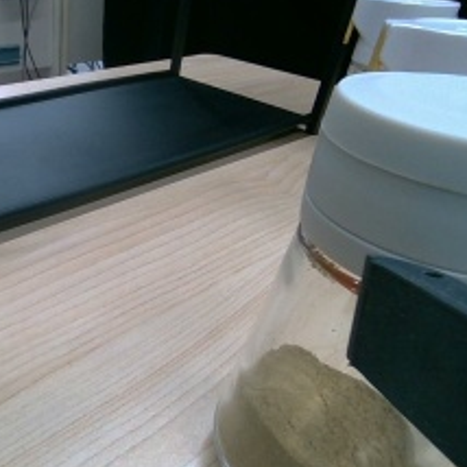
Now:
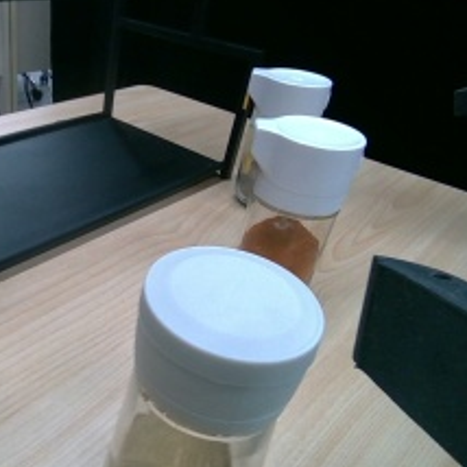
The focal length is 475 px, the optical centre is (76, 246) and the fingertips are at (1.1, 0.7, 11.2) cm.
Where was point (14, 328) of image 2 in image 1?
[88, 263]
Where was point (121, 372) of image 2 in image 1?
[219, 311]
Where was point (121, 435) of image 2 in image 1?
[250, 361]
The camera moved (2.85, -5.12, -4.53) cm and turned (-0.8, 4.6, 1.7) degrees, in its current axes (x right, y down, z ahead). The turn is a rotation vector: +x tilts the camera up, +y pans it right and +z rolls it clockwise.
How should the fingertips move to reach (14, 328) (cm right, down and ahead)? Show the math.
Same point in image 1: (88, 263)
Lens distortion: small
Corrected for the turn = (88, 263) rotated by (0.8, -4.6, -1.7) degrees = (50, 257)
Disparity in y = 257 - 328 = -71 px
Pixels from centre = 257 - 246 = 11 px
Depth = (focal length × move down - pixels from centre × move ahead) / disparity = (475 × (-5.12) - 11 × (-4.53)) / (-71) = (-2432 - (-49.83)) / (-71) = -2382.17 / (-71) = 33.6 cm
Right of the camera = (x - centre x) × depth / focal length = (14 - 76) × 33.6 / 475 = -4.4 cm
Down from the camera = (y - centre y) × depth / focal length = (328 - 246) × 33.6 / 475 = 5.8 cm
Offset = (right, down, depth) - fingertips = (-4.4, 5.8, 33.6) - (1.1, 0.7, 11.2) = (-5.5, 5.1, 22.4) cm
Between the fingers? no
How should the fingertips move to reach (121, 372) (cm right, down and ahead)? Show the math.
Same point in image 1: (219, 311)
Lens distortion: small
Corrected for the turn = (219, 311) rotated by (0.8, -4.6, -1.7) degrees = (180, 299)
Disparity in y = 299 - 372 = -73 px
Pixels from centre = 299 - 246 = 53 px
Depth = (focal length × move down - pixels from centre × move ahead) / disparity = (475 × (-5.12) - 53 × (-4.53)) / (-73) = (-2432 - (-240.09)) / (-73) = -2191.91 / (-73) = 30.0 cm
Right of the camera = (x - centre x) × depth / focal length = (121 - 76) × 30.0 / 475 = 2.8 cm
Down from the camera = (y - centre y) × depth / focal length = (372 - 246) × 30.0 / 475 = 8.0 cm
Offset = (right, down, depth) - fingertips = (2.8, 8.0, 30.0) - (1.1, 0.7, 11.2) = (1.7, 7.3, 18.8) cm
Between the fingers? no
